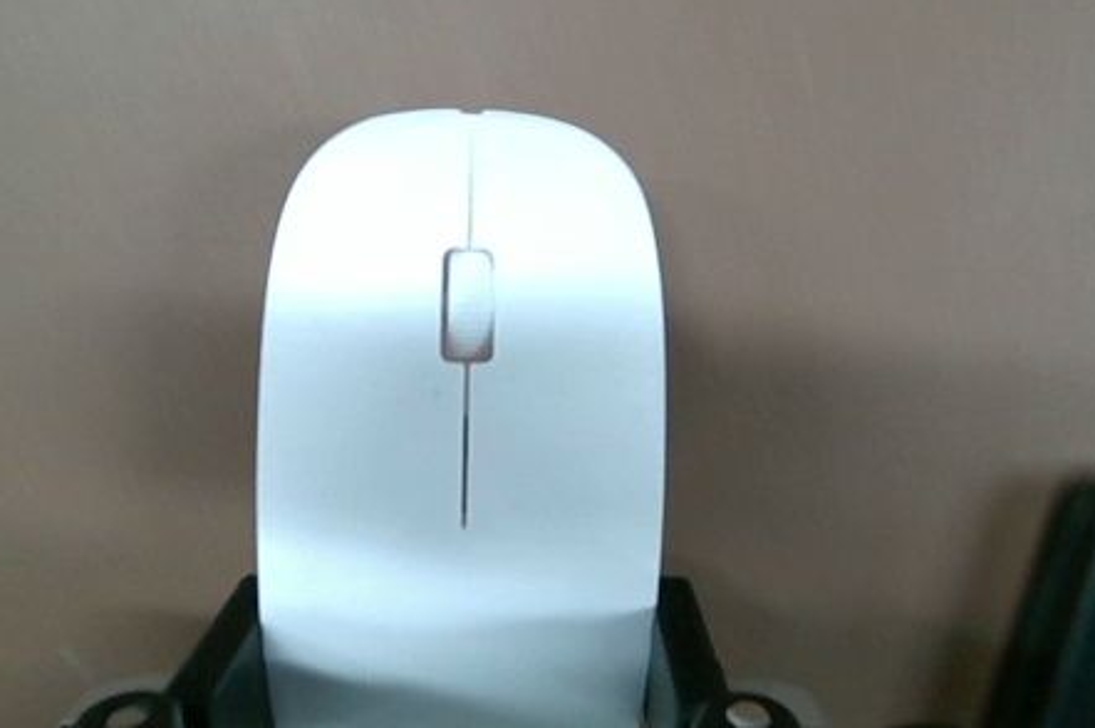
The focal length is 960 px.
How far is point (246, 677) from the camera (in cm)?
13.6
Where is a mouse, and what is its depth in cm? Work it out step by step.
Pixel: (462, 377)
Opposite edges: (258, 464), (662, 464)
Apparent span = 662 - 258 = 404 px
Actual span ~ 5.5 cm
Distance = focal length * actual span / apparent span = 960 * 5.5 / 404 = 13.1 cm
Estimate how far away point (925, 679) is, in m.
0.18
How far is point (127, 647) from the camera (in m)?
0.17
